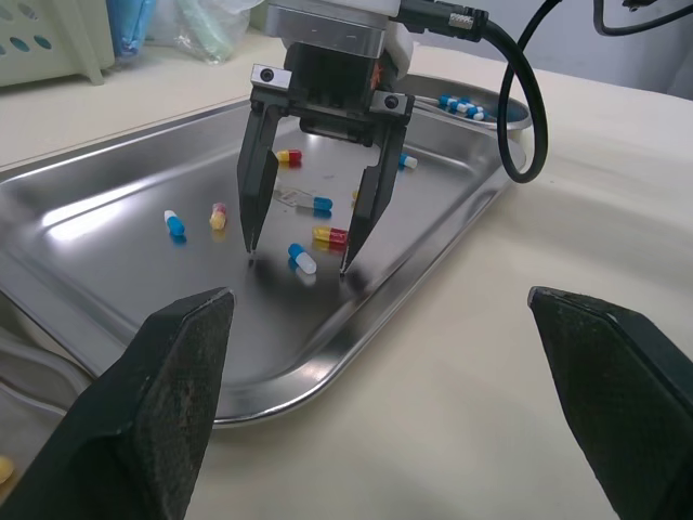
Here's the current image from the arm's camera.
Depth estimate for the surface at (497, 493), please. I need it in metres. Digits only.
0.129

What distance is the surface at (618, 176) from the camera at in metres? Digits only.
0.341

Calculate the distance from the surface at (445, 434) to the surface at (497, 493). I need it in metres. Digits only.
0.023

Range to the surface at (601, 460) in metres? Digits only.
0.076

